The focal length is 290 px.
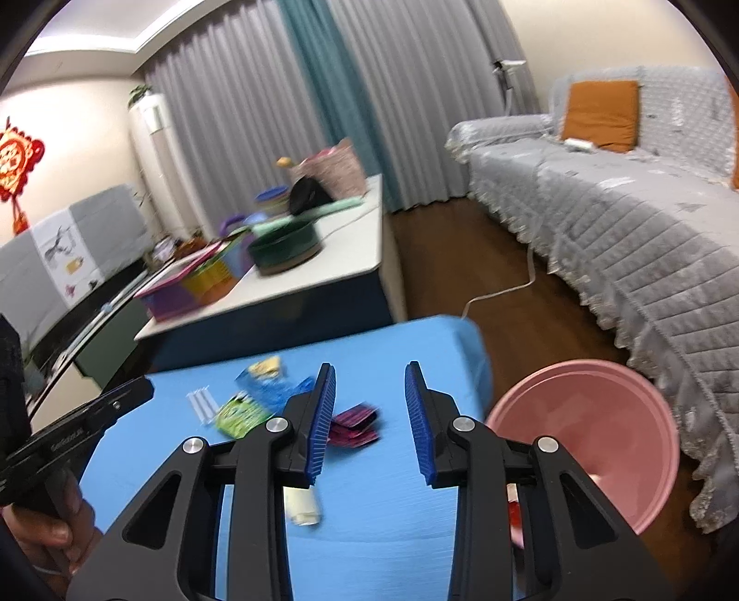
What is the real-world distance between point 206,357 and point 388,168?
1911 millimetres

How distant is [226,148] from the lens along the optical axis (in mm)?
1862

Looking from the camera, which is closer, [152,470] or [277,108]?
[152,470]

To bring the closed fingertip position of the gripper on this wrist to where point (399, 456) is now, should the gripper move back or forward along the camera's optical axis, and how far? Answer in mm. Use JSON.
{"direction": "forward", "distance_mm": 117}

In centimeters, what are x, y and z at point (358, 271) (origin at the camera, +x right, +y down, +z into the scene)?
(-1.5, -4.4, 38.8)

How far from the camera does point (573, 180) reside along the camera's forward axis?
533 millimetres

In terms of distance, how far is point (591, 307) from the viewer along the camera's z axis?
23.23 inches

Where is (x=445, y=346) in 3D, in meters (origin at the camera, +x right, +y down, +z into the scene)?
(0.099, 0.056, 0.354)

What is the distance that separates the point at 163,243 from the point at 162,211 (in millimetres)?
325

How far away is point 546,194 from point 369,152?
1.49 metres

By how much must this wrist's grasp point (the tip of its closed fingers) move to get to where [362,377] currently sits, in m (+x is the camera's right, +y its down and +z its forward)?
(-0.009, 0.058, 0.225)

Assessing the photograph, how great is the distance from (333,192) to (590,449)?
3.065 ft

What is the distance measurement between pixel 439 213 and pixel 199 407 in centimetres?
183.6

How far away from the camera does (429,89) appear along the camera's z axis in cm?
161.9

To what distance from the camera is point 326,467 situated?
255mm

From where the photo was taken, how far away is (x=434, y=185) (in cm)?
202.2

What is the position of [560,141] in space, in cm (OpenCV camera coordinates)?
(98.8, -83.7, 103.6)

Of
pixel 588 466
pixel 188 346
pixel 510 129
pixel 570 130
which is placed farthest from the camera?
pixel 510 129

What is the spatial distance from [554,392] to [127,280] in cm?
199.3

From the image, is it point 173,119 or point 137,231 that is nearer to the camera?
point 137,231

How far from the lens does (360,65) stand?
1.53m

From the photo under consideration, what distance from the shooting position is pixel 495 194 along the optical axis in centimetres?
116.0

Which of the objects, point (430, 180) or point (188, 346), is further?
point (430, 180)

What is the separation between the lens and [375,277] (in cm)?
39.3

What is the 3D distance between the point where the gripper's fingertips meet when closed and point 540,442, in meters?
0.08

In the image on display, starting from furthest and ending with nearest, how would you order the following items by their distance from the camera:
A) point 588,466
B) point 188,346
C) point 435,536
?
point 188,346
point 588,466
point 435,536

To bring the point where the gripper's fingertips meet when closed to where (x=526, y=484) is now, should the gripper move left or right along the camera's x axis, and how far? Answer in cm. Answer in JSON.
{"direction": "right", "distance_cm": 4.4}
